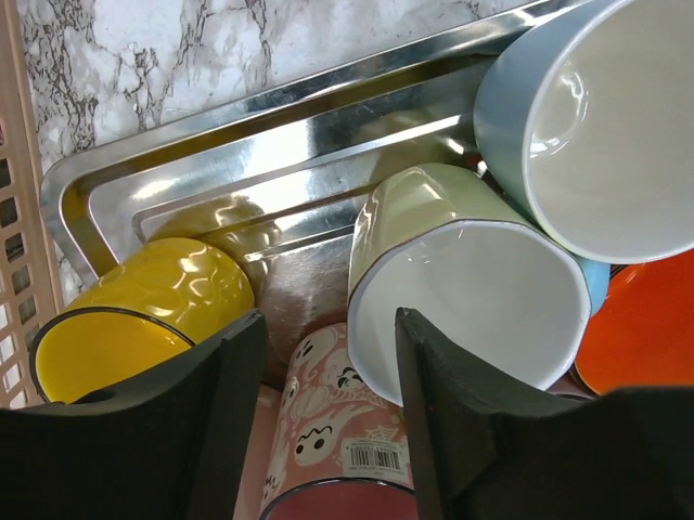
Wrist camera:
For the surface at x=103, y=104 versus the surface at x=438, y=363, the deeper object is the surface at x=103, y=104.
Checking the surface at x=259, y=177 against the surface at x=141, y=491, the one with less depth is the surface at x=141, y=491.
Looking through the camera, the surface at x=181, y=121 is about 22.0 centimeters away.
The surface at x=513, y=184 appears at a camera distance of 14.4 centimeters.
The camera is separated from the surface at x=664, y=181 by 15.9 centimeters.
distance from the surface at x=259, y=177 to the surface at x=181, y=121 is roughly 4.8 centimeters
